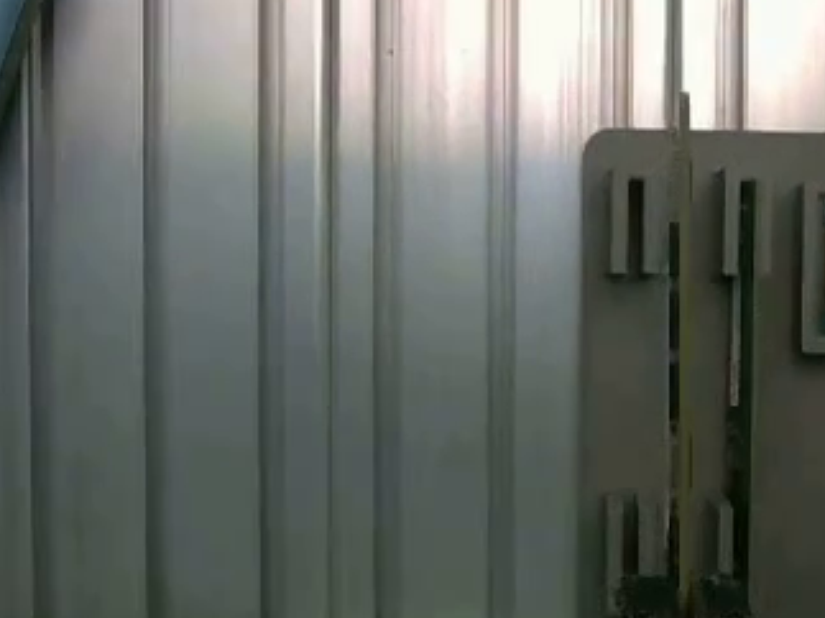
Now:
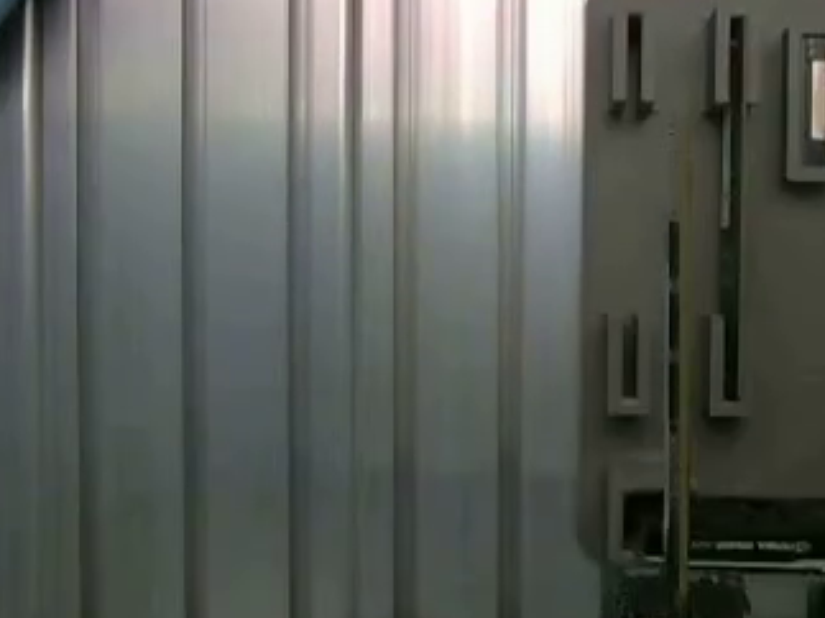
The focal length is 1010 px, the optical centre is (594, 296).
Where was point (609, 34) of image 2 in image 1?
[607, 188]
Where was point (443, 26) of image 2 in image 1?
[427, 177]
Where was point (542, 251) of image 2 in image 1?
[535, 421]
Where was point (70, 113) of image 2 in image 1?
[23, 272]
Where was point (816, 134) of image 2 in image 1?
out of view
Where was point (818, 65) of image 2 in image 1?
out of view
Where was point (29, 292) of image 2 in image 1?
out of view
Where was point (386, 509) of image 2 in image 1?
out of view
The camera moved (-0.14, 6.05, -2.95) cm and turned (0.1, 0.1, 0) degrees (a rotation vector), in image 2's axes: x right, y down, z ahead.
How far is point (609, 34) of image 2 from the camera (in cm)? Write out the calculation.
Same point in image 1: (607, 188)
Lens distortion: small
With the camera's turn undone = (607, 188) rotated by (-0.1, -0.1, 0) degrees = (605, 190)
Parallax in y = 190 - 34 = 156 px
Pixels from centre = 190 - 296 = -106 px
Depth = (focal length * move down - pixels from centre * move ahead) / parallax = (1010 * 6.05 - (-106) * (-2.95)) / 156 = (6110.5 - 312.7) / 156 = 5797.8 / 156 = 37.2 cm
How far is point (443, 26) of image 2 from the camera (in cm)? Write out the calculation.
Same point in image 1: (427, 177)
Lens distortion: small
With the camera's turn undone = (427, 177) rotated by (-0.1, -0.1, 0) degrees = (425, 179)
Parallax in y = 179 - 26 = 153 px
Pixels from centre = 179 - 296 = -117 px
Depth = (focal length * move down - pixels from centre * move ahead) / parallax = (1010 * 6.05 - (-117) * (-2.95)) / 153 = (6110.5 - 345.15) / 153 = 5765.35 / 153 = 37.7 cm
